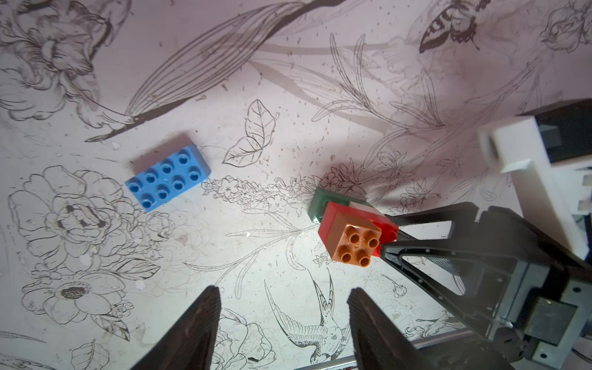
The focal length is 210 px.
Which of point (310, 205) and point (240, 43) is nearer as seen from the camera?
point (240, 43)

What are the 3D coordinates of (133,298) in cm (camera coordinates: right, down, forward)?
(-17.3, 12.2, 23.4)

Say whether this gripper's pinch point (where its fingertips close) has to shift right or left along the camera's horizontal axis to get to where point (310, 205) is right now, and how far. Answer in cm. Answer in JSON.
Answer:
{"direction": "right", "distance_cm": 2.6}

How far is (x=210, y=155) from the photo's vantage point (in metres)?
0.202

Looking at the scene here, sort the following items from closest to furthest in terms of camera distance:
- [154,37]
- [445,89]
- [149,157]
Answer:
[154,37] < [149,157] < [445,89]

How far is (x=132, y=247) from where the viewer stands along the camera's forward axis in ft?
0.711

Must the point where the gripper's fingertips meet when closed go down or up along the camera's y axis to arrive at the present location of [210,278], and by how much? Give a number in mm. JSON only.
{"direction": "down", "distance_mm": 54}

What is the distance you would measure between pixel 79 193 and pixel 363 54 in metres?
0.294

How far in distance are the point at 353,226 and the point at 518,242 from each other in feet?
0.350

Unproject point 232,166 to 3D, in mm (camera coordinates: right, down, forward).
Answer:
(-55, -14, 208)

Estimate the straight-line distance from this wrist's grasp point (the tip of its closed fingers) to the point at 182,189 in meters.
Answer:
0.135

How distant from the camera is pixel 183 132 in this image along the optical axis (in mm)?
192

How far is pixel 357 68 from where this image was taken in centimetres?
19.8

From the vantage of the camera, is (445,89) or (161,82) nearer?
(161,82)

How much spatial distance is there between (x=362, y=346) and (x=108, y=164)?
235 mm

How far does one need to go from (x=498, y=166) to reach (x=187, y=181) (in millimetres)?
241

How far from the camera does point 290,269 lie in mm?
252

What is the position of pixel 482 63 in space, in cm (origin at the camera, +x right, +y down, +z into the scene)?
(20.3, -11.5, 21.5)

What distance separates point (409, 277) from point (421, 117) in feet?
0.504

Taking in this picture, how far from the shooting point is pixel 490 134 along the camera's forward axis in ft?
0.463

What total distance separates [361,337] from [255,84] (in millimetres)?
187

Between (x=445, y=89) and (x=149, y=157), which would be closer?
(x=149, y=157)

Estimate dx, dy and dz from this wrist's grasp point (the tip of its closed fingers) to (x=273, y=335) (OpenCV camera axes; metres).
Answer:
(-0.017, 0.143, 0.183)

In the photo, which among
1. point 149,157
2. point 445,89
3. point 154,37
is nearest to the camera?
point 154,37

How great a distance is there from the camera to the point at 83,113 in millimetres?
177

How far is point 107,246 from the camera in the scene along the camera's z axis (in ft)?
0.698

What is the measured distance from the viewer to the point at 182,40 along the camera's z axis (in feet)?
0.566
